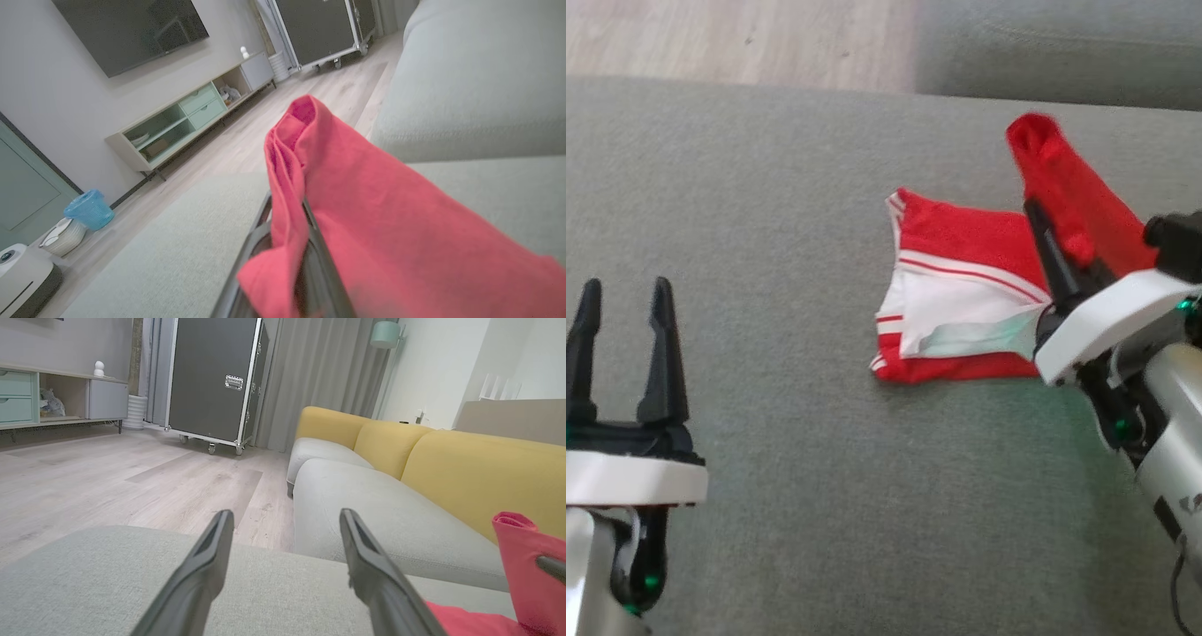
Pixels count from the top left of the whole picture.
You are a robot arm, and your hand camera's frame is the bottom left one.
> What's the depth of the yellow backrest at x=512, y=473 in this frame?
A. 0.20 m
B. 0.32 m
C. 0.86 m
D. 0.53 m
C. 0.86 m
> quick check: the point at x=118, y=328 or the point at x=77, y=433 closer to cam?
A. the point at x=77, y=433
B. the point at x=118, y=328
A. the point at x=77, y=433
> Which has the lower depth value, the point at x=536, y=377 or the point at x=210, y=357?
A. the point at x=210, y=357
B. the point at x=536, y=377
B. the point at x=536, y=377
